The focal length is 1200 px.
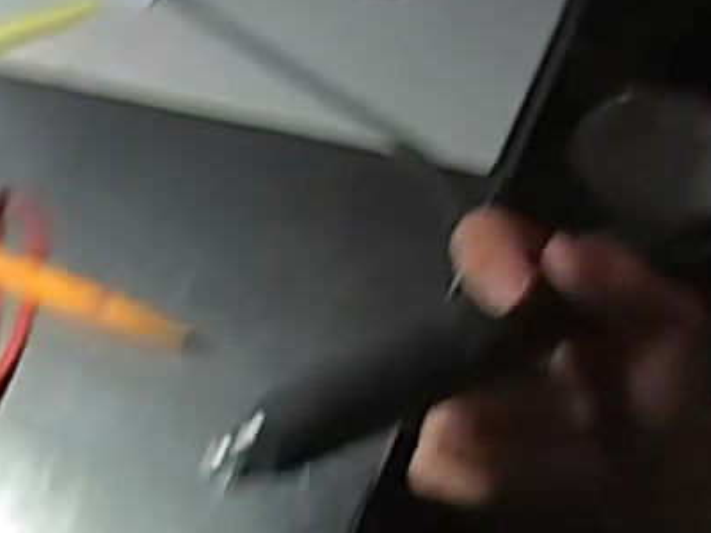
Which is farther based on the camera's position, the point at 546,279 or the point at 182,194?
the point at 182,194

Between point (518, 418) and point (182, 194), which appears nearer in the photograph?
point (518, 418)

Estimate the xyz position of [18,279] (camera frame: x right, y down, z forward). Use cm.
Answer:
(-11.2, 0.4, 40.8)

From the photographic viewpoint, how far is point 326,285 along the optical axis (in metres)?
0.413

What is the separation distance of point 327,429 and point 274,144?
179 millimetres

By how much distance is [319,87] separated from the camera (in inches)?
18.60

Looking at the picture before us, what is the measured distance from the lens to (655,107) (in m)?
0.593

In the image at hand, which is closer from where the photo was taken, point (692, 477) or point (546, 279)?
point (546, 279)

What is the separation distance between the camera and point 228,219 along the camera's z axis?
44.2cm

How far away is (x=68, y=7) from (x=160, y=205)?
4.81 inches

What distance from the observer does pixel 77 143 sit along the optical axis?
47.4cm

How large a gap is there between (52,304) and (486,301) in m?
0.152

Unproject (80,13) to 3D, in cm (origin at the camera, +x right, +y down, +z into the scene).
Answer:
(-11.9, -11.0, 51.7)

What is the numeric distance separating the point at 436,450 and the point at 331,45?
0.792 ft

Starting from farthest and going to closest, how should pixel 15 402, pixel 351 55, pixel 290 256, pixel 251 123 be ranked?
1. pixel 351 55
2. pixel 251 123
3. pixel 290 256
4. pixel 15 402

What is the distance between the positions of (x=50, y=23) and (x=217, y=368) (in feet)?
0.666

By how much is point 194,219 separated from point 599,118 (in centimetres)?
23.8

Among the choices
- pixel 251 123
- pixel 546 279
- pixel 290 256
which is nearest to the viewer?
pixel 546 279

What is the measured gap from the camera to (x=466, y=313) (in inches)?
13.03

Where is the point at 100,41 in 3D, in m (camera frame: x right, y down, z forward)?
(-0.107, -0.095, 0.501)

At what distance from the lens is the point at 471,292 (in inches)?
13.11

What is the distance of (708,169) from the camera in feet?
1.878

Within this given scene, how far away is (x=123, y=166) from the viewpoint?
1.530 feet
